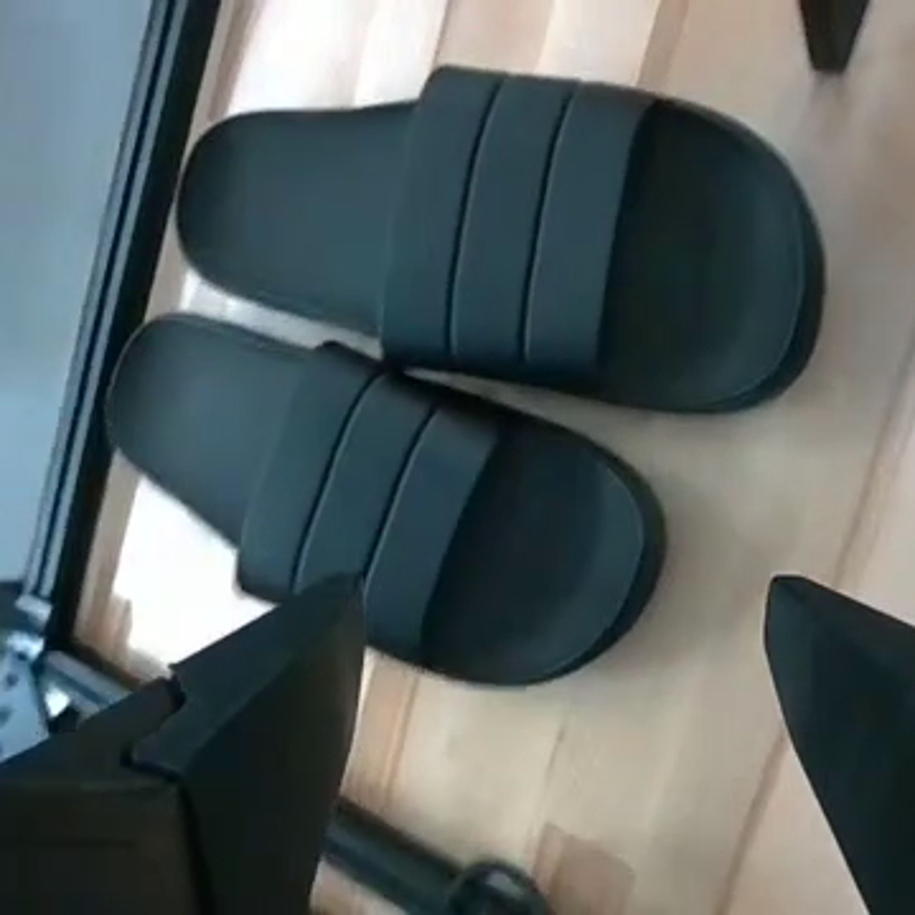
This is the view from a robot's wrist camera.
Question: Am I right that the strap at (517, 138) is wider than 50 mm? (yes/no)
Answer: Yes.

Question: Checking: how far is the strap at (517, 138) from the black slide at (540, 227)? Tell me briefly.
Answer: The distance of the strap at (517, 138) from the black slide at (540, 227) is about 32 mm.

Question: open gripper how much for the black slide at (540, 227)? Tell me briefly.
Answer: The width of the black slide at (540, 227) is 103 mm.

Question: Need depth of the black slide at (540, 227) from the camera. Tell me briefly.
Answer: The estimated depth of the black slide at (540, 227) from the camera is 270 mm.

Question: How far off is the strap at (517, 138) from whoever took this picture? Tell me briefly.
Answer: In camera coordinates, the strap at (517, 138) has a depth of 275 mm.

